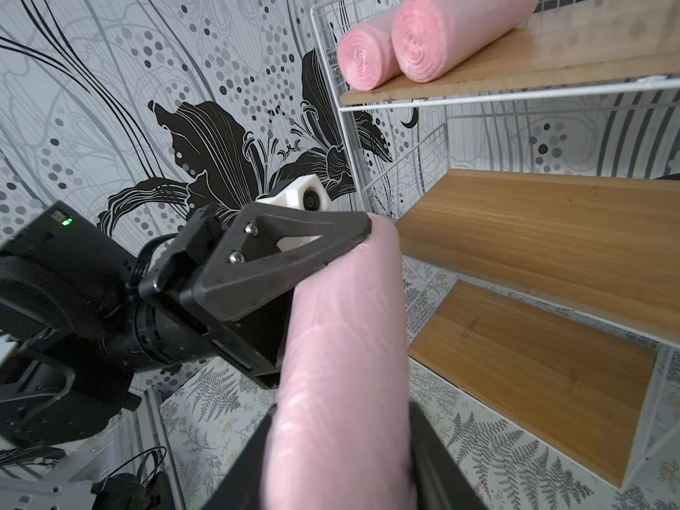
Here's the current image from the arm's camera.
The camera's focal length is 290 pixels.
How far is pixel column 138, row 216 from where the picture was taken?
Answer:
55.9cm.
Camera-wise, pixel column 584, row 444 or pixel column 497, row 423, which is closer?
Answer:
Pixel column 584, row 444.
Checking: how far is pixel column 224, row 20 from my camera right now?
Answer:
55.2cm.
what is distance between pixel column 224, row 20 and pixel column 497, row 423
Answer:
79.6cm.
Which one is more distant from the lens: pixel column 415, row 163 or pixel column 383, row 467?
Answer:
Pixel column 415, row 163.
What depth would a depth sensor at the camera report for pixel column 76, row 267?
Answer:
15.6cm.
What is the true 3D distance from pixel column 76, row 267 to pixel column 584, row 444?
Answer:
52.4cm.
